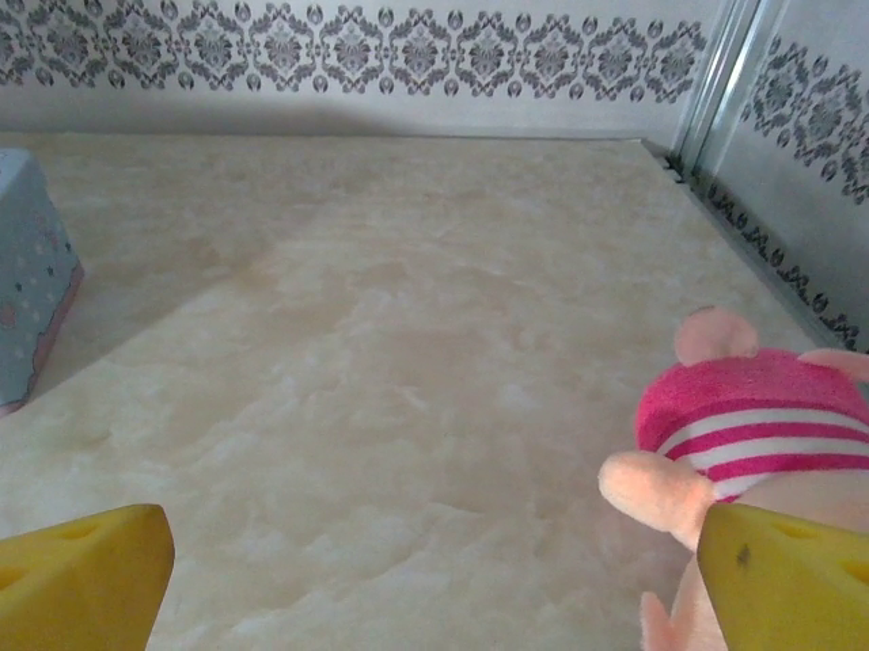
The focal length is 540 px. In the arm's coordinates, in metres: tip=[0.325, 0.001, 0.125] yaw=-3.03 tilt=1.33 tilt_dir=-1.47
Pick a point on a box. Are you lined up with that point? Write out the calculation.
Box: at (41, 267)
Spot straight below the gripper: below the image
Offset right in the image ≈ -0.203 m
Offset up in the image ≈ 0.185 m
Image right, in the arm's axes = (cos(yaw), sin(yaw)) = (cos(-3.03), sin(-3.03)) = (-0.994, -0.111)
Image up, in the arm's axes = (-sin(yaw), cos(yaw)) = (0.111, -0.994)
Move = offset right × image right + offset up × image up = -0.203 × (-0.994, -0.111) + 0.185 × (0.111, -0.994) = (0.222, -0.161) m
New position = tip + move = (0.325, 0.001) + (0.222, -0.161) = (0.547, -0.160) m
Distance to move = √(0.222² + (-0.161)²) = 0.274 m
Lined up (within 0.02 m)? 0.274 ≥ 0.02, so no
